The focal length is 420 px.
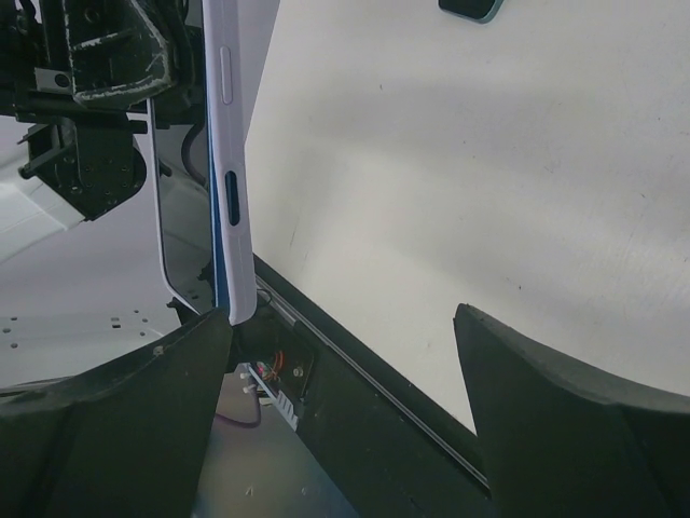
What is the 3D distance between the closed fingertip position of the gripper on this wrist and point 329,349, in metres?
0.363

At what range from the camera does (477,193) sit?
369mm

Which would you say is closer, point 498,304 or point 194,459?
point 194,459

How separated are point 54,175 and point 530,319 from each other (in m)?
0.364

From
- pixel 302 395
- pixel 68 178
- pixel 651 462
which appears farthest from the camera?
pixel 302 395

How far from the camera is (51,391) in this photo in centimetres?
7.7

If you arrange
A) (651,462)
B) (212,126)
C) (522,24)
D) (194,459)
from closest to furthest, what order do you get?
(651,462) < (194,459) < (212,126) < (522,24)

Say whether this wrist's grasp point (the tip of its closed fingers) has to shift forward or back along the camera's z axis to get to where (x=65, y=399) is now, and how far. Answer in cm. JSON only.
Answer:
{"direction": "back", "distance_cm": 8.0}

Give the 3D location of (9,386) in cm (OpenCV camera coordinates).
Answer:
(-30.0, 10.9, 37.1)

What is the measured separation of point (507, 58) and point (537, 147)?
87 mm

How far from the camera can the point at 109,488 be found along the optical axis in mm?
74

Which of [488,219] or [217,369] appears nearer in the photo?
[217,369]

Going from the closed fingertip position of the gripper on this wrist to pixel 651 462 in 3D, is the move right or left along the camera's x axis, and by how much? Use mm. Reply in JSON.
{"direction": "right", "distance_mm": 42}

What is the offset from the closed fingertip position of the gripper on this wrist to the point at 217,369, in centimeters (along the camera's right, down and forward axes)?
(-3.9, 1.6, -1.7)

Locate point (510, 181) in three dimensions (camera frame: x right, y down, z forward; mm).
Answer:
(136, -68, 346)

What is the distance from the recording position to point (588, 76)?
1.004 ft

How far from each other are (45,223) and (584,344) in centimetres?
40.1

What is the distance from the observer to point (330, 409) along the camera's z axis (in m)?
0.490

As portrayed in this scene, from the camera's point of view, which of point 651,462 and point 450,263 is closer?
point 651,462

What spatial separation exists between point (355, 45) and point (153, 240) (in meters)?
0.482

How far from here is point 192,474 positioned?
111mm

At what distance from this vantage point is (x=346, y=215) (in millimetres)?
497

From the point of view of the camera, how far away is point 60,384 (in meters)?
0.082

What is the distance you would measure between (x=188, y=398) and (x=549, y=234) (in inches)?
11.61

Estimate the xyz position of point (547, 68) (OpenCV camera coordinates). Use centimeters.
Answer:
(15.8, -15.5, 32.9)

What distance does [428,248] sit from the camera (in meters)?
0.405

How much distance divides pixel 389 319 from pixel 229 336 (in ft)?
1.001
